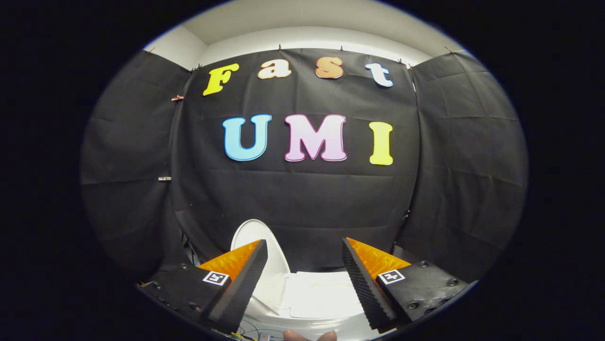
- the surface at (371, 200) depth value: 92.9 cm.
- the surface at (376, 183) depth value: 91.4 cm.
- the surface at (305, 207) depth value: 94.5 cm.
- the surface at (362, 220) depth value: 95.0 cm.
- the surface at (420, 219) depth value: 81.2 cm.
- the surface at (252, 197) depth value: 94.8 cm.
